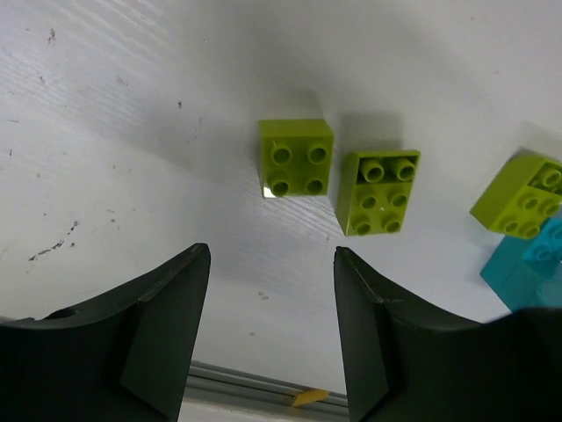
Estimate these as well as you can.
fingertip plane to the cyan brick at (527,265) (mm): 29
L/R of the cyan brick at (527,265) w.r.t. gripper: right
